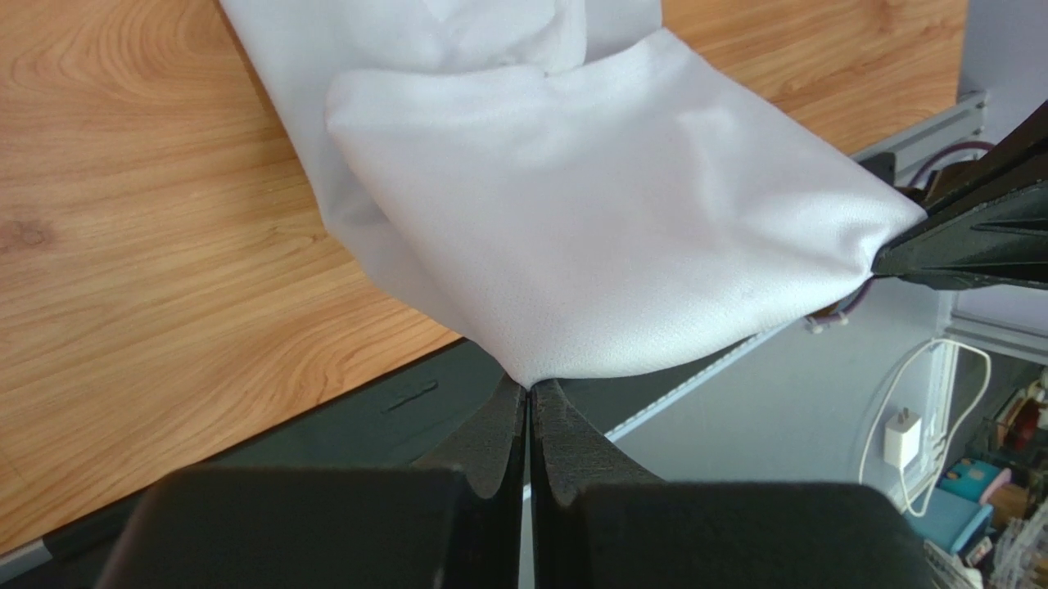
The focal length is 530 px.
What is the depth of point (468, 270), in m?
0.163
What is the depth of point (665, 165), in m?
0.227
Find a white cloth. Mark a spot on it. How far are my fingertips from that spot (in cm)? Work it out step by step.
Where the fingertips would meet: at (528, 367), depth ≈ 14.9 cm
White cloth: at (511, 137), depth ≈ 22.5 cm
Ahead = object depth - fingertip depth = 22.5 - 14.9 = 7.6 cm
Right of the fingertips ≈ -0.8 cm
Down from the fingertips ≈ -8.8 cm
Distance = sqrt(ahead^2 + right^2 + down^2) = sqrt(7.6^2 + (-0.8)^2 + (-8.8)^2) = 11.7 cm
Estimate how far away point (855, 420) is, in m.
0.610
